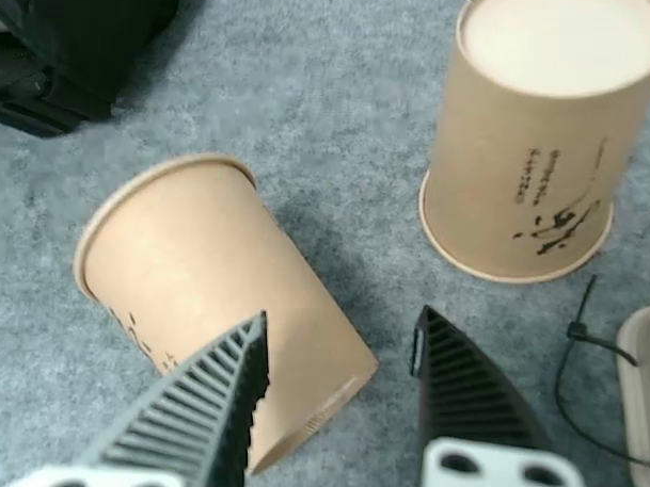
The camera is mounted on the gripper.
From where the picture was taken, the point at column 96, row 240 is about 0.17 m away.
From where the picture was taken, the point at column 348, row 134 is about 0.26 m away.
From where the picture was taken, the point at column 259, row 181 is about 0.25 m away.
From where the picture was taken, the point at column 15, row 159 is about 0.29 m away.
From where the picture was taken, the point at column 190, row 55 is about 0.31 m away.
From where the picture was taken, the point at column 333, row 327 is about 0.17 m away.
